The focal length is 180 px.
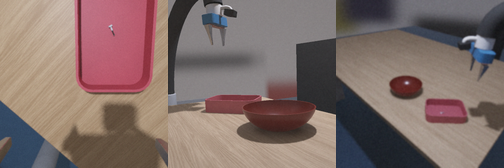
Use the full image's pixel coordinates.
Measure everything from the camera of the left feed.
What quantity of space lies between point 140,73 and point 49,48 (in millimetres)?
184

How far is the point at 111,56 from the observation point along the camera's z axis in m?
0.346

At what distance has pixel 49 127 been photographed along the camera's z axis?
0.383 metres

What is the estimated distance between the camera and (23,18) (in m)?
0.340

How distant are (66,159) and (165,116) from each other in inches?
46.45

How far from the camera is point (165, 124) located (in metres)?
0.375

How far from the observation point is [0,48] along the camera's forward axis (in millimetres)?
352

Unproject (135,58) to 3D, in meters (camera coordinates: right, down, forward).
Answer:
(0.099, -0.048, 0.346)

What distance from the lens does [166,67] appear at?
351 mm

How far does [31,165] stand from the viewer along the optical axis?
140.9 cm

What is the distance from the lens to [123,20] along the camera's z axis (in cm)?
33.2

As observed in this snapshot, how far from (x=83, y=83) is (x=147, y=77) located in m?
0.117

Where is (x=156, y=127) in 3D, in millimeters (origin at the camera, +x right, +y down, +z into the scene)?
(153, 91, 376)

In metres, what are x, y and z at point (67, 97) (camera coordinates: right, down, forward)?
(-0.035, 0.027, 0.369)

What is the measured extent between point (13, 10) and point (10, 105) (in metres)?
0.187

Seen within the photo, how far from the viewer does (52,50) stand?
35.0cm
